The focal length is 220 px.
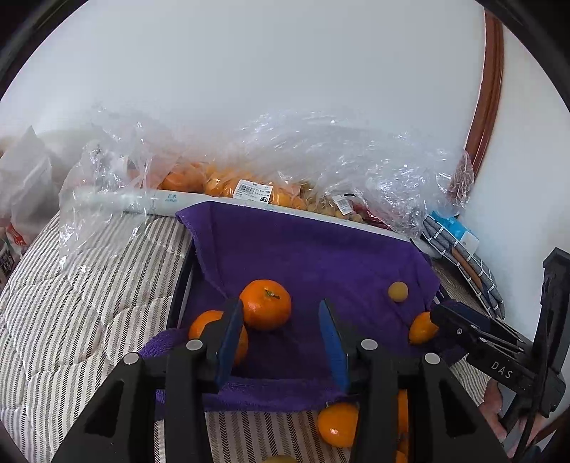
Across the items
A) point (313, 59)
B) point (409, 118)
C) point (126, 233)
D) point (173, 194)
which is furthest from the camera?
point (409, 118)

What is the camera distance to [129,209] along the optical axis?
23.4 cm

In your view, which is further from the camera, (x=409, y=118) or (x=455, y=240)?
(x=409, y=118)

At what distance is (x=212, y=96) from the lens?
31.0 centimetres

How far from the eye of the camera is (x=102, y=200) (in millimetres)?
186

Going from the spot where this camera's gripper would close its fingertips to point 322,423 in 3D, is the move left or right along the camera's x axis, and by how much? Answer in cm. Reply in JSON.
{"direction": "right", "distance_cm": 2.7}

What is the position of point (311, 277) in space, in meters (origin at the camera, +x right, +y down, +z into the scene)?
(0.033, 0.034, 0.241)

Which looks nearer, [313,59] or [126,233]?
[126,233]

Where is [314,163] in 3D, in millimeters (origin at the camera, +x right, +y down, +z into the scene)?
(61, -154, 383)

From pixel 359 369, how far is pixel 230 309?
62 mm

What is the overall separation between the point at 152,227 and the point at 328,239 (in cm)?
23.2

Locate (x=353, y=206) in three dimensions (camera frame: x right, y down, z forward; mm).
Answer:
(134, -76, 389)

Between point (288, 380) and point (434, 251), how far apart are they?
41.7cm

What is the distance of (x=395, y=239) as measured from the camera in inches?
12.64

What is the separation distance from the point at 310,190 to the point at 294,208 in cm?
6.5

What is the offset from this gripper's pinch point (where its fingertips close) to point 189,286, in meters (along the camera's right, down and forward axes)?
(-0.080, 0.000, 0.047)

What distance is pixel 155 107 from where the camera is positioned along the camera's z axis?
29.3cm

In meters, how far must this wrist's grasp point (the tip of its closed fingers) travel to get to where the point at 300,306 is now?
0.079

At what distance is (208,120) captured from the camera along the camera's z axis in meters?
0.334

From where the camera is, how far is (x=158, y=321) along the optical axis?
0.155 m

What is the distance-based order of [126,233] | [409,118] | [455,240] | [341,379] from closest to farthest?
1. [341,379]
2. [126,233]
3. [455,240]
4. [409,118]

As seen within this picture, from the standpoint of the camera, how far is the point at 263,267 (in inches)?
9.22

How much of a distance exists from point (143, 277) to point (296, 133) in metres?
0.341

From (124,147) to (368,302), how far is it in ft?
1.051

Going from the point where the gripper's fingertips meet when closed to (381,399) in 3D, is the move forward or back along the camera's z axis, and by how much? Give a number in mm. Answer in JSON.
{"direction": "back", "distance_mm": 84}

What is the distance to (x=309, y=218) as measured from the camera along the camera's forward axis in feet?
0.947

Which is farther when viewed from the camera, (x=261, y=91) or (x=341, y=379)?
(x=261, y=91)
